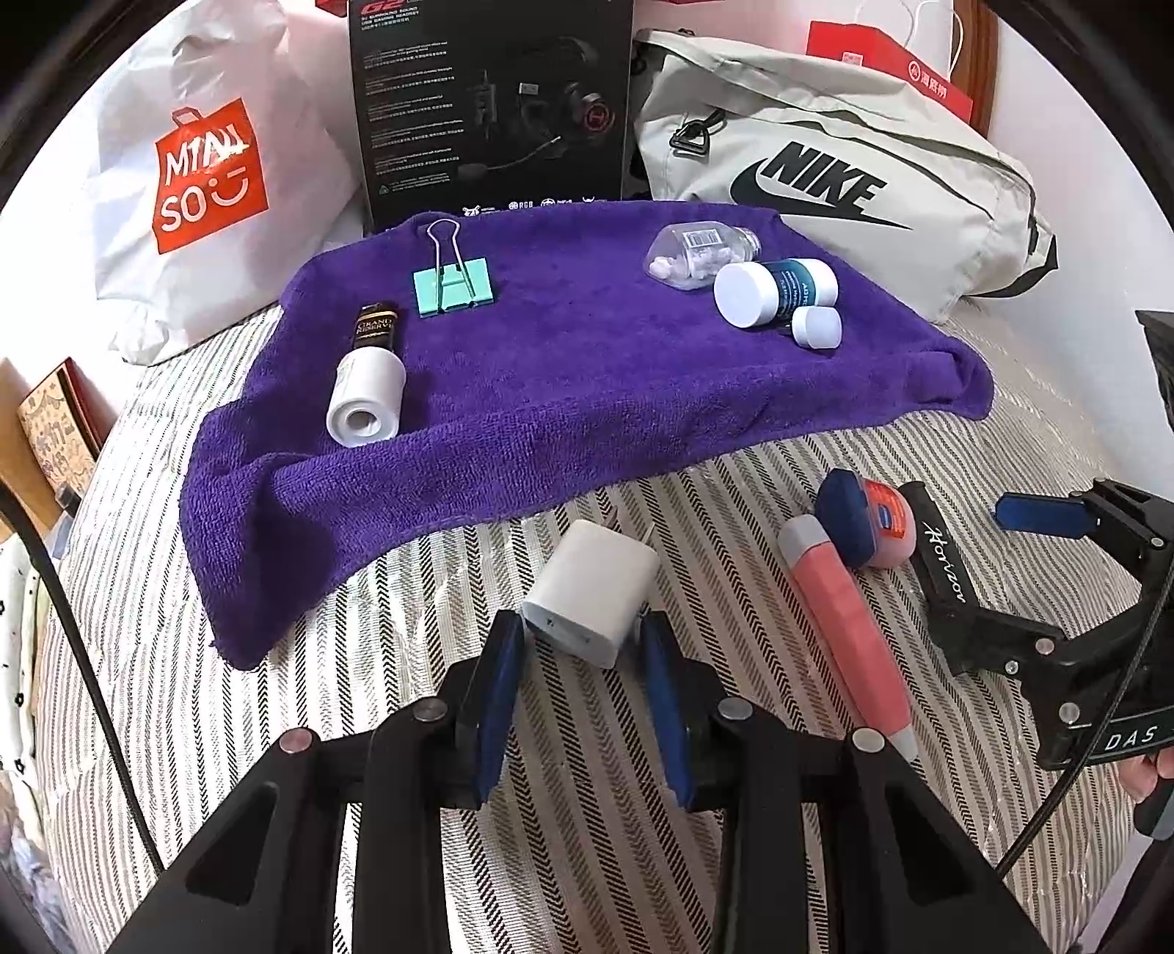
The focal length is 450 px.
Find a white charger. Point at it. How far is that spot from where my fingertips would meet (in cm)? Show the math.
Where the fingertips would meet: pixel (579, 627), depth ≈ 13.1 cm
White charger: pixel (585, 601), depth ≈ 10.5 cm
Ahead = object depth − fingertip depth = 10.5 − 13.1 = -2.6 cm
Right of the fingertips ≈ 0.1 cm
Down from the fingertips ≈ -1.3 cm
Distance = √(ahead² + right² + down²) = √((-2.6)² + 0.1² + (-1.3)²) = 2.9 cm
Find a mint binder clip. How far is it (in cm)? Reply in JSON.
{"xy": [446, 286], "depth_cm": 21.3}
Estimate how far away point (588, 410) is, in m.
0.13
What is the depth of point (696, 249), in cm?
21.6
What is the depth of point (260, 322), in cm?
24.2
